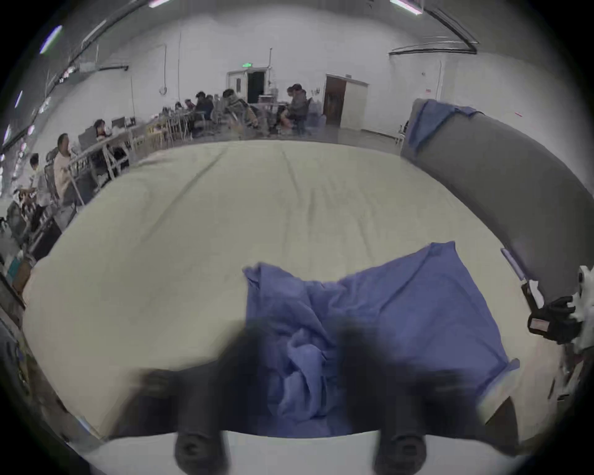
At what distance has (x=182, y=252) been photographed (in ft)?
1.037

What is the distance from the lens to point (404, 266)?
320mm

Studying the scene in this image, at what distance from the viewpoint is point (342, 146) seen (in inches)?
41.89

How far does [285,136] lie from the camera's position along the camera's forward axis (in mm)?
3566

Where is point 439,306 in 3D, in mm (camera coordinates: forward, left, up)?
(248, -272, -131)

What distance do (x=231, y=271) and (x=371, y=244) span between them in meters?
0.294

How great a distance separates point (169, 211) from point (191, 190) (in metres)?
0.117

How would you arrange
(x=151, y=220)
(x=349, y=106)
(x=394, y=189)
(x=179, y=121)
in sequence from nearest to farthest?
(x=151, y=220) → (x=394, y=189) → (x=179, y=121) → (x=349, y=106)

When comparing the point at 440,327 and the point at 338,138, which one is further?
the point at 338,138

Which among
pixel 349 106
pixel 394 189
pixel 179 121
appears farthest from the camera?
pixel 349 106

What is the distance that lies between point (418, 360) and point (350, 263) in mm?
214

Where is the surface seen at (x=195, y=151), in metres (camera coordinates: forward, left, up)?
(0.844, 0.596, 0.509)

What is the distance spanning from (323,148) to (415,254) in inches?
32.87

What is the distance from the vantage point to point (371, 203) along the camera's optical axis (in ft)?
1.647

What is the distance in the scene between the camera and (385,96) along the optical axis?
16.345ft

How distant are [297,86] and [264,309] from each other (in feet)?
15.178

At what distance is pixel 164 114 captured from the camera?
3551 millimetres

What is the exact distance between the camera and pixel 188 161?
0.713 meters

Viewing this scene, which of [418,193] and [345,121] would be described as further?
[345,121]

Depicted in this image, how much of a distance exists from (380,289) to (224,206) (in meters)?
0.415

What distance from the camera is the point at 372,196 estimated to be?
54.0cm

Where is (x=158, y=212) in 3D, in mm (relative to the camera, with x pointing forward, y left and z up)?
(405, 404, 73)

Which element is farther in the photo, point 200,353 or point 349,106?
point 349,106
